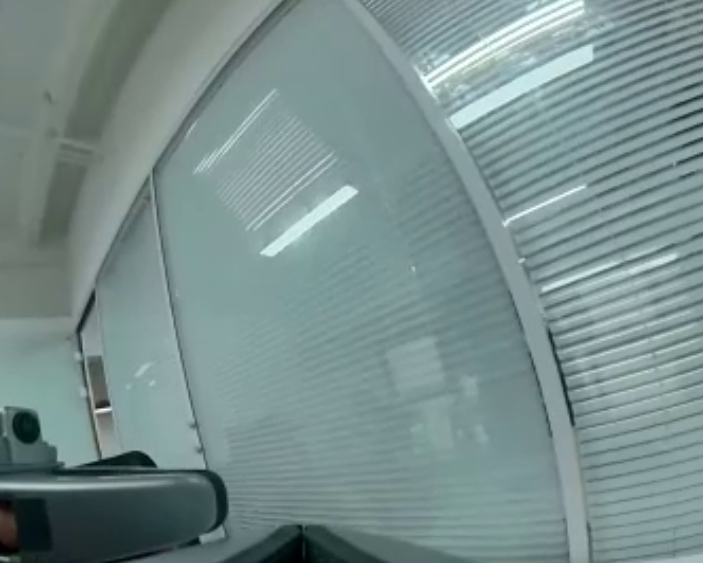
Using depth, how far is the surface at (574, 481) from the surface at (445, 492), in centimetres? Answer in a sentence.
The Euclidean distance from the surface at (574, 481) to the surface at (445, 492) measures 22.2 centimetres.
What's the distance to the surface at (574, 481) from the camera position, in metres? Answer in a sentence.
Relative to the camera, the surface at (574, 481) sits at a depth of 0.371 metres.
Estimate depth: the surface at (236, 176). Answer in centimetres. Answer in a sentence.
Seen from the camera, the surface at (236, 176) lies at a depth of 93.3 centimetres.
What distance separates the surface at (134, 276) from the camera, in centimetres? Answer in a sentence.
Measured from the camera, the surface at (134, 276) is 132.1 centimetres away.
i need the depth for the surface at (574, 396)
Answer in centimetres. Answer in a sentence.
Relative to the camera, the surface at (574, 396) sits at a depth of 41.3 centimetres.
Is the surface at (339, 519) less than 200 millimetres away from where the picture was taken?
No
